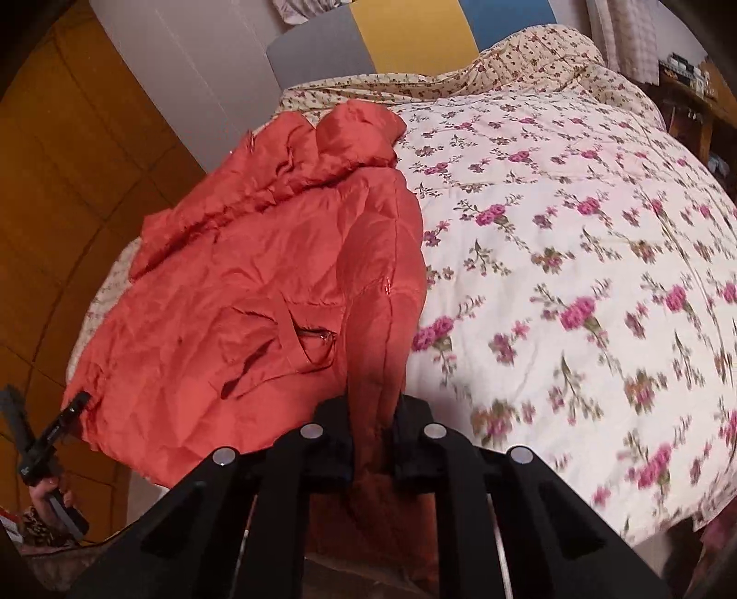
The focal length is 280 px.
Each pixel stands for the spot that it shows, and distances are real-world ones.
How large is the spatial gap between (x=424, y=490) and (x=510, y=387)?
107 mm

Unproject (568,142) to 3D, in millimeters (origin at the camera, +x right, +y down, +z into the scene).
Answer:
(270, -224, 258)

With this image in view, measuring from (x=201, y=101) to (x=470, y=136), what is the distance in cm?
166.8

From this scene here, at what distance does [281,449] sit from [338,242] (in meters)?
0.197

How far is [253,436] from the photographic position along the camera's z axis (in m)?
0.153

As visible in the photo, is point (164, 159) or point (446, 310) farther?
point (164, 159)

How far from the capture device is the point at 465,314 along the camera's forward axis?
186mm

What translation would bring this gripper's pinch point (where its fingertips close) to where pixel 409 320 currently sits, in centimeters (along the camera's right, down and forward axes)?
(2.0, -3.1, 1.3)

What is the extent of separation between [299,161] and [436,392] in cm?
33.4

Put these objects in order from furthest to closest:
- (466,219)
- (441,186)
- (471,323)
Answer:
1. (441,186)
2. (466,219)
3. (471,323)

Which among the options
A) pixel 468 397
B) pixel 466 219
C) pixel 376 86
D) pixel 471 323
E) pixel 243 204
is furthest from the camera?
pixel 376 86

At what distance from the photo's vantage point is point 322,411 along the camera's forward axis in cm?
8.8

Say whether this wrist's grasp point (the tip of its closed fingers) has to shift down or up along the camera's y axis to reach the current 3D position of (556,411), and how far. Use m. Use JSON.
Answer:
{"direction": "down", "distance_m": 0.023}

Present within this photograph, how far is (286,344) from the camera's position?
178mm

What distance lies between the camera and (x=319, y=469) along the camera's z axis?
0.067 meters

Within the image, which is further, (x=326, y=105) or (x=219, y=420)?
(x=326, y=105)

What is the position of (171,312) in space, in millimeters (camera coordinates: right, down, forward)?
(-227, 3, 273)

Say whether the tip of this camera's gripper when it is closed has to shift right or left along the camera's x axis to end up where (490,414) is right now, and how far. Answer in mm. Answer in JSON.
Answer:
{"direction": "right", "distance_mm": 70}

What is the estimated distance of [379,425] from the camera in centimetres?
9.2

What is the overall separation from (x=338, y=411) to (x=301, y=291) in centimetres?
14.3

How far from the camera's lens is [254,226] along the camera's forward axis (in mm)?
299

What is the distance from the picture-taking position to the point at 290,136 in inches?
16.67

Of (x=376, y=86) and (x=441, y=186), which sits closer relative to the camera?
(x=441, y=186)

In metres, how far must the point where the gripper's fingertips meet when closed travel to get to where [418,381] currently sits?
0.054

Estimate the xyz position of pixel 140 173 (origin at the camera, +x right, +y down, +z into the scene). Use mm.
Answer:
(-1279, -769, 1079)

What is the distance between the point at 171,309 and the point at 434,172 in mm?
348

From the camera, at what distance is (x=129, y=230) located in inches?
41.61
